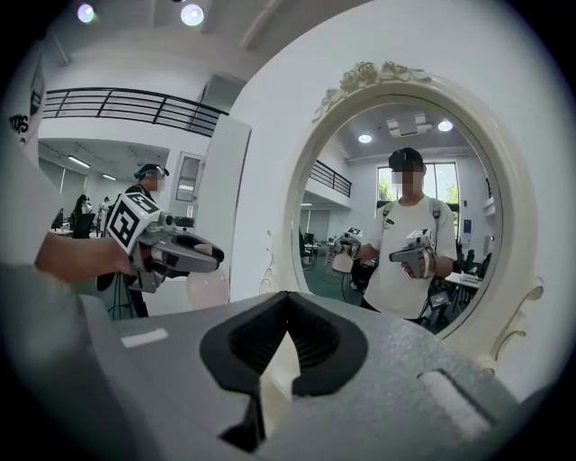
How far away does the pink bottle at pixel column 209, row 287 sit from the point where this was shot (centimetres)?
19.1
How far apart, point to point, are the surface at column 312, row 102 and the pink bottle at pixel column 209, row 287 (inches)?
21.7
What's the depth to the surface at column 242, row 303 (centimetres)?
8.2
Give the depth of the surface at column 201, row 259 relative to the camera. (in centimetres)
17.6
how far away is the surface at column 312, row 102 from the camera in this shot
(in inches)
13.2
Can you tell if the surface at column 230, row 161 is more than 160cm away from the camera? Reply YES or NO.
NO
